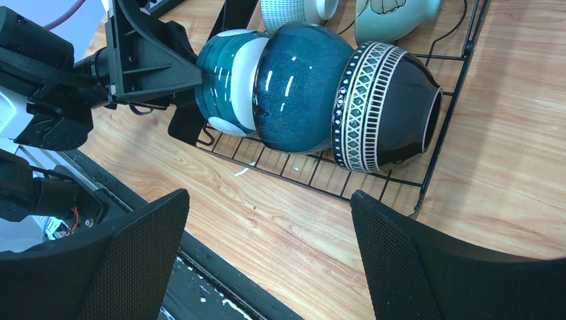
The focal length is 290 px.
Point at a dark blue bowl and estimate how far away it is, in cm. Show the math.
Pixel: (305, 56)
Endpoints: (282, 151), (313, 24)
Apparent size = √((313 - 282)² + (151 - 24)²) = 131 px
True size ≈ 10.6 cm
Depth = focal length · true size / apparent size = 290 · 10.6 / 131 = 23.5 cm
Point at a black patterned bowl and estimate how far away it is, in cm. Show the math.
Pixel: (386, 111)
Endpoints: (370, 172), (401, 48)
Apparent size = √((401 - 370)² + (172 - 48)²) = 128 px
True size ≈ 9.5 cm
Depth = focal length · true size / apparent size = 290 · 9.5 / 128 = 21.5 cm
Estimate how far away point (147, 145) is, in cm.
47.1
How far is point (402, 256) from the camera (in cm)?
8.7
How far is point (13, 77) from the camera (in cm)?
28.1
